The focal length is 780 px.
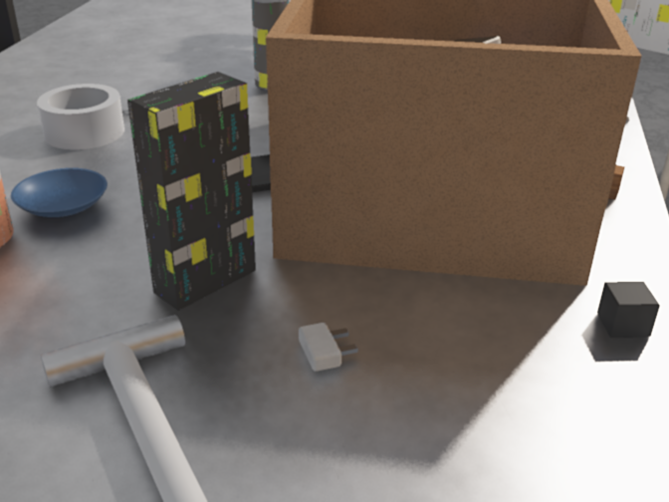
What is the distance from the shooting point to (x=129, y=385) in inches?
22.57

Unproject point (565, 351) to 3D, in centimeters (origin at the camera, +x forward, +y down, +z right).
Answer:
(65.5, 8.3, 19.3)

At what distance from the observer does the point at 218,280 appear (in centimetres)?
71.4

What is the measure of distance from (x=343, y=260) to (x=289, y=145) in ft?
0.42

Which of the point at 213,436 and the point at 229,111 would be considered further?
the point at 229,111

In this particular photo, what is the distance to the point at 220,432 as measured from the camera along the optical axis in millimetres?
570

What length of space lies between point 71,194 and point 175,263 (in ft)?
0.85

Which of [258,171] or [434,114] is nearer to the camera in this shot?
[434,114]

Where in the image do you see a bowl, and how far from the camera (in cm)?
(59, 191), 86.7 cm

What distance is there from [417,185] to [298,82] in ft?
0.46

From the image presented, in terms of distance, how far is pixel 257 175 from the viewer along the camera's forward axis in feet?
2.94

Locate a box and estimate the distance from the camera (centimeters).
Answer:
[195, 185], 64.8 centimeters

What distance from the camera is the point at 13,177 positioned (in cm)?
90.2

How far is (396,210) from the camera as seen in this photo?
72.0cm

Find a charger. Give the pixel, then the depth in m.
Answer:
(324, 346), 0.630 m

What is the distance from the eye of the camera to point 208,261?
69.5 cm

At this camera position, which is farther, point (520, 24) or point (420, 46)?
point (520, 24)

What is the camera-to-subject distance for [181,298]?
68.8 cm

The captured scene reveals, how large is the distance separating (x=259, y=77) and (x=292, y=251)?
0.45 meters

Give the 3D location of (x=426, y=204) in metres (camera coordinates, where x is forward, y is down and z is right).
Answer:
(0.712, -0.042, 0.084)
